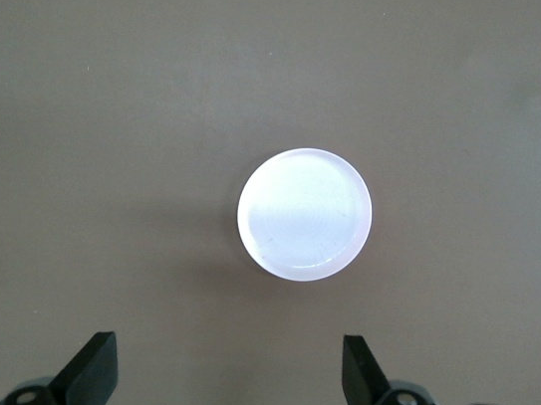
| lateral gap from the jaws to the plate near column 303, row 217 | right 8 cm |
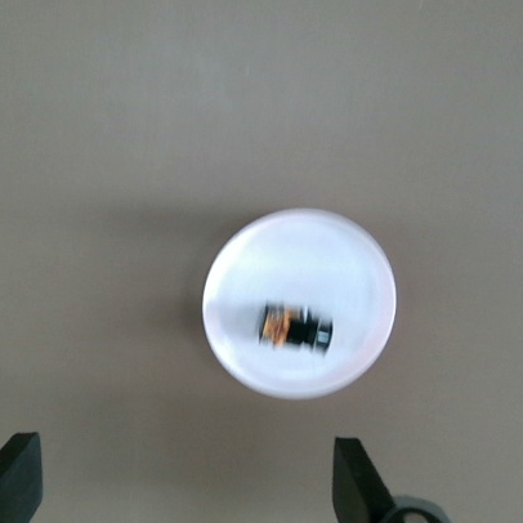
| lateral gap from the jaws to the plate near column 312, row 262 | right 10 cm |
